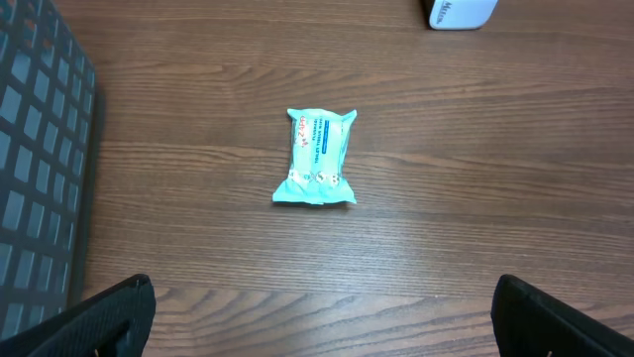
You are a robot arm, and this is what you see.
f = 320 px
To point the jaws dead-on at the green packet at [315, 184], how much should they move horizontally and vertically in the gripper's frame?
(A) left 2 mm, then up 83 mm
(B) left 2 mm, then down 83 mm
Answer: (B)
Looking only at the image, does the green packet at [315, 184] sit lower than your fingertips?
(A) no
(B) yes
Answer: (A)
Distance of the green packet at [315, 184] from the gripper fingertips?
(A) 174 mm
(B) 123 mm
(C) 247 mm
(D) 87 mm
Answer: (C)
